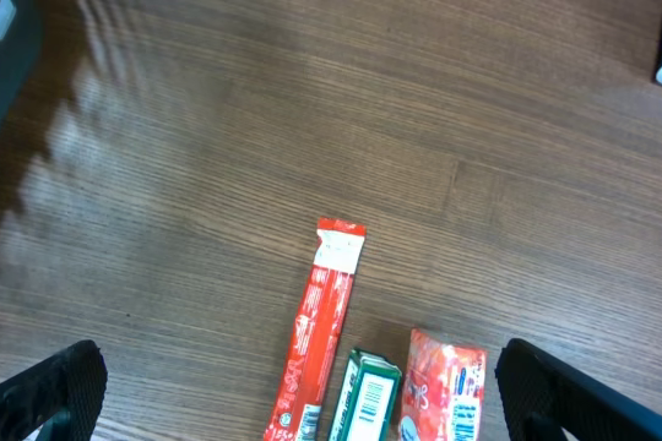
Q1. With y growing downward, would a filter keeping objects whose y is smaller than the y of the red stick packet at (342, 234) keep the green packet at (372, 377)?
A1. no

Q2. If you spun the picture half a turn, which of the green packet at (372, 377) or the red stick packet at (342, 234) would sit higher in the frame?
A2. the green packet

